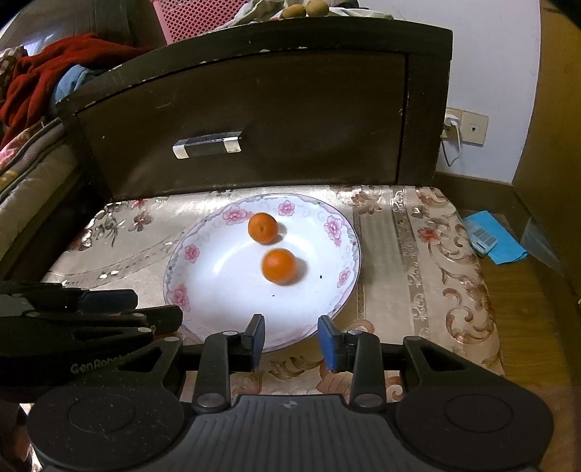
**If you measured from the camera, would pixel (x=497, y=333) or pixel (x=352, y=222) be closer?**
Pixel (x=497, y=333)

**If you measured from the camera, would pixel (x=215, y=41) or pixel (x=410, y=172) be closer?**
Pixel (x=215, y=41)

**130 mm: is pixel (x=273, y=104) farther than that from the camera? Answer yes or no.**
Yes

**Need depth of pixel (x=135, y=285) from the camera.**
Roughly 276 mm

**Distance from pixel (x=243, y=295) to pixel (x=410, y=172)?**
Roughly 234 mm

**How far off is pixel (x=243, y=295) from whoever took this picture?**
Roughly 244 mm

